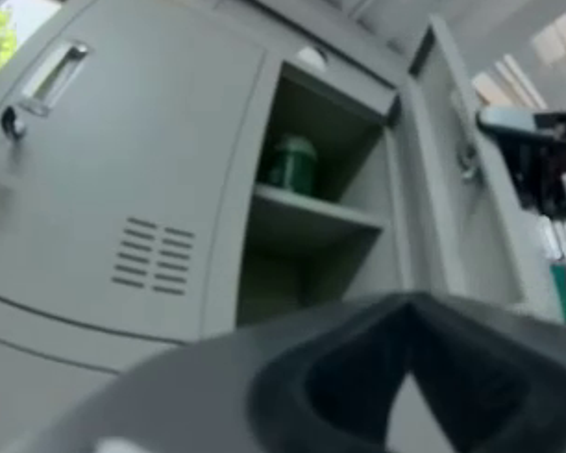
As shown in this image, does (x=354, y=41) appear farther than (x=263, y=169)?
Yes

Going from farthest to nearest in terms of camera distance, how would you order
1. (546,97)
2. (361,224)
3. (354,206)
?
1. (546,97)
2. (354,206)
3. (361,224)

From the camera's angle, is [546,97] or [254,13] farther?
[546,97]

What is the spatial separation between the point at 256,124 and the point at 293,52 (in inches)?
39.18

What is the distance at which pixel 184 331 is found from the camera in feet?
0.90

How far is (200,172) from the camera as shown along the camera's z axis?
0.33 meters

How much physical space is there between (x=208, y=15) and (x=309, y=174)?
1.049 ft

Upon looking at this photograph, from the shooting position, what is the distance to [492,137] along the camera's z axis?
20.0 cm

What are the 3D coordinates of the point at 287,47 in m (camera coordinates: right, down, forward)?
(-0.033, -0.793, 1.135)

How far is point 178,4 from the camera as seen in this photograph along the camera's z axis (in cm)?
36.7

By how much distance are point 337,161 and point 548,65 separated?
17.914 feet

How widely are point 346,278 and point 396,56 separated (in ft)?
4.75

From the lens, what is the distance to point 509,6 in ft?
2.42

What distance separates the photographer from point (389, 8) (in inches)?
44.27

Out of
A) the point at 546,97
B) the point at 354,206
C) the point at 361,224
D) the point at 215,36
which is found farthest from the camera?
the point at 546,97

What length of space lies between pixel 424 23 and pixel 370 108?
1234 mm

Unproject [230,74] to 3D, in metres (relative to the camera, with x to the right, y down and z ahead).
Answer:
(-0.087, -0.206, 0.379)

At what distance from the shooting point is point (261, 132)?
37.6 centimetres

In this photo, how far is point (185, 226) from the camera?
0.30m

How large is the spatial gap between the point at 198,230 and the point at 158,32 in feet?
0.90

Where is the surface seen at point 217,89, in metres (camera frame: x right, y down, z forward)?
(-0.097, -0.174, 0.363)

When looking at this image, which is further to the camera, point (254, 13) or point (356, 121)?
point (254, 13)

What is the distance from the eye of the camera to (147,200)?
11.53 inches
